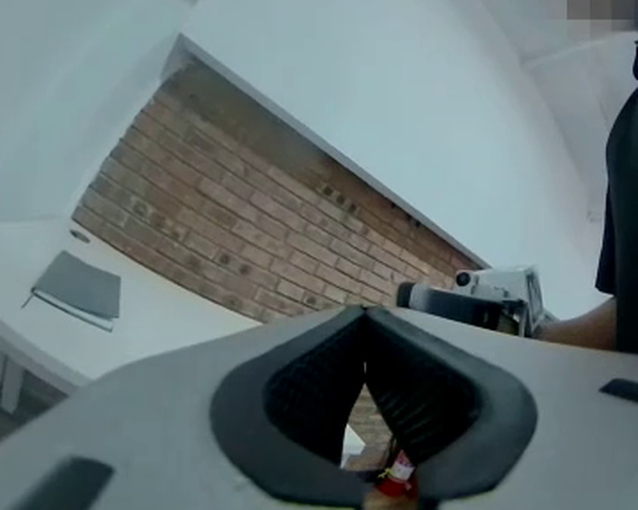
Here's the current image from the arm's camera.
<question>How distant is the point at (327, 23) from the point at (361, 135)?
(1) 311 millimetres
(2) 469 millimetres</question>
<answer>2</answer>
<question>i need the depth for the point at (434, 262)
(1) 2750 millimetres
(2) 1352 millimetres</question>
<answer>2</answer>
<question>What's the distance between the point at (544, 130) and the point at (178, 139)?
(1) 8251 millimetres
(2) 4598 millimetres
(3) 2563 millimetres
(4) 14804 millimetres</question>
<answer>3</answer>
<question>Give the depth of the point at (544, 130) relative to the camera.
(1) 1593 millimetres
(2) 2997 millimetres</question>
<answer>1</answer>
